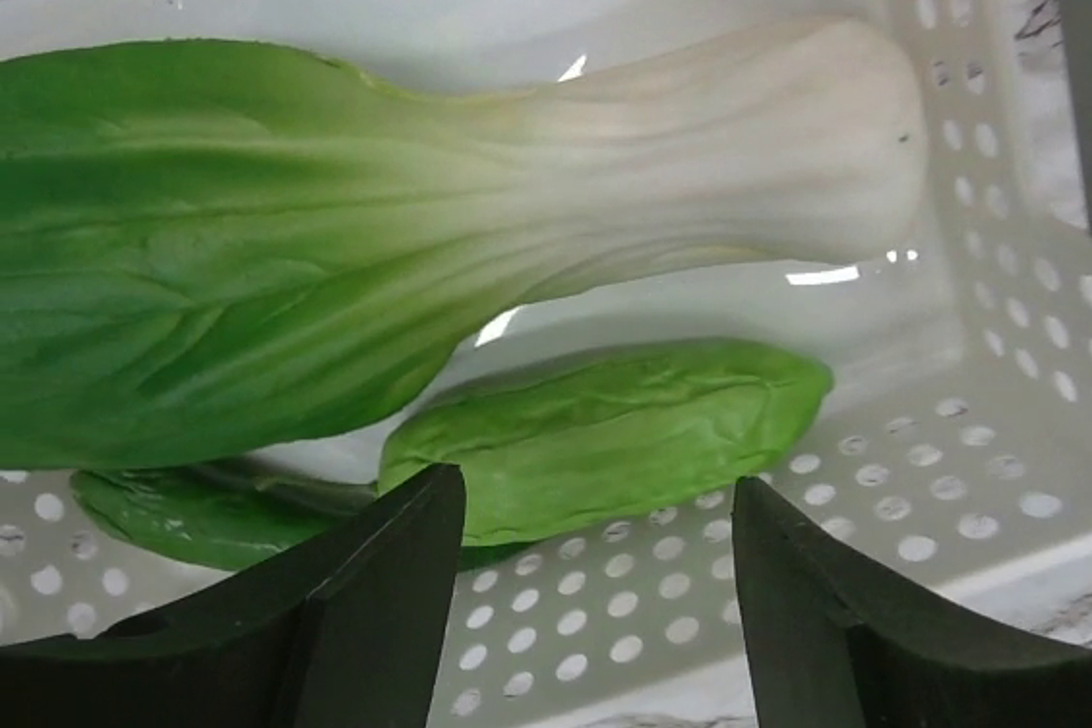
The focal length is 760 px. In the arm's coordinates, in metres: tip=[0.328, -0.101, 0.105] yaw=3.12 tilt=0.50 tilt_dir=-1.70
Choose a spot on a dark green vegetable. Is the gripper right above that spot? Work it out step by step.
Dark green vegetable: pixel (570, 444)
Spot straight below the gripper: (589, 399)
Gap right in the image ~ -0.005 m
Gap up in the image ~ -0.010 m
Image right, in the arm's axes = (cos(yaw), sin(yaw)) = (cos(3.12), sin(3.12)) = (-1.000, 0.022)
Image up, in the arm's axes = (-sin(yaw), cos(yaw)) = (-0.022, -1.000)
Move = gap right * image right + gap up * image up = -0.005 * (-1.000, 0.022) + (-0.010) * (-0.022, -1.000) = (0.005, 0.010) m
Goal = tip + move = (0.328, -0.101) + (0.005, 0.010) = (0.333, -0.091) m
Distance to move = sqrt(0.005**2 + 0.010**2) = 0.011 m
Lined up (within 0.02 m)? 0.011 < 0.02, so yes
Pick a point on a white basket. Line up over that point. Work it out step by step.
White basket: pixel (1009, 428)
Spot straight below the gripper: (589, 399)
Gap right in the image ~ 0.111 m
Gap up in the image ~ -0.009 m
Image right, in the arm's axes = (cos(yaw), sin(yaw)) = (cos(3.12), sin(3.12)) = (-1.000, 0.022)
Image up, in the arm's axes = (-sin(yaw), cos(yaw)) = (-0.022, -1.000)
Move = gap right * image right + gap up * image up = 0.111 * (-1.000, 0.022) + (-0.009) * (-0.022, -1.000) = (-0.111, 0.011) m
Goal = tip + move = (0.328, -0.101) + (-0.111, 0.011) = (0.217, -0.090) m
Distance to move = sqrt((-0.111)**2 + 0.011**2) = 0.112 m
Lined up already (within 0.02 m)? 0.112 >= 0.02, so no
